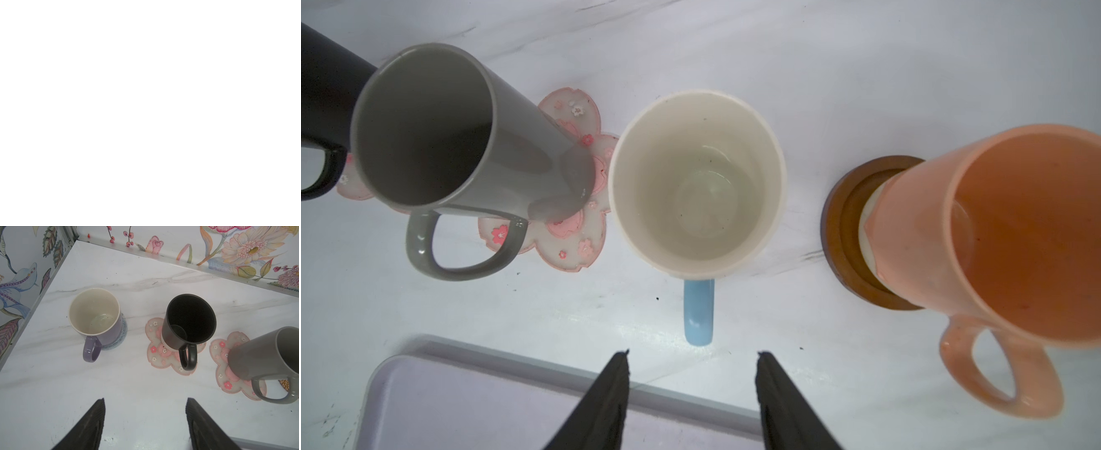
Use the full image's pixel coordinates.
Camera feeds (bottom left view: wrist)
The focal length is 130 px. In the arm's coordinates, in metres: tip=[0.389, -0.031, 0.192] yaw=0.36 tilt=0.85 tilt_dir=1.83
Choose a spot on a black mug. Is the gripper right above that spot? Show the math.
Black mug: pixel (189, 320)
Spot straight below the gripper: (137, 394)
Gap right in the picture ≈ 0.109 m
Gap up in the picture ≈ 0.139 m
Picture right, in the arm's axes = (cos(yaw), sin(yaw)) = (cos(0.36), sin(0.36)) = (0.936, 0.352)
Picture up, in the arm's axes = (-sin(yaw), cos(yaw)) = (-0.352, 0.936)
Move = gap right * picture right + gap up * picture up = 0.109 * (0.936, 0.352) + 0.139 * (-0.352, 0.936) = (0.053, 0.168) m
Goal = tip + move = (0.389, -0.031) + (0.053, 0.168) = (0.442, 0.137) m
Distance to move = sqrt(0.053^2 + 0.168^2) = 0.176 m
Lined up (within 0.02 m)? 0.176 >= 0.02, so no
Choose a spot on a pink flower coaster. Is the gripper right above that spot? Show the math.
Pink flower coaster: pixel (155, 350)
Spot straight below the gripper: (137, 394)
Gap right in the picture ≈ 0.039 m
Gap up in the picture ≈ 0.088 m
Picture right, in the arm's axes = (cos(yaw), sin(yaw)) = (cos(0.36), sin(0.36)) = (0.936, 0.352)
Picture up, in the arm's axes = (-sin(yaw), cos(yaw)) = (-0.352, 0.936)
Move = gap right * picture right + gap up * picture up = 0.039 * (0.936, 0.352) + 0.088 * (-0.352, 0.936) = (0.006, 0.096) m
Goal = tip + move = (0.389, -0.031) + (0.006, 0.096) = (0.395, 0.065) m
Distance to move = sqrt(0.006^2 + 0.096^2) = 0.096 m
Lined up (within 0.02 m)? 0.096 >= 0.02, so no
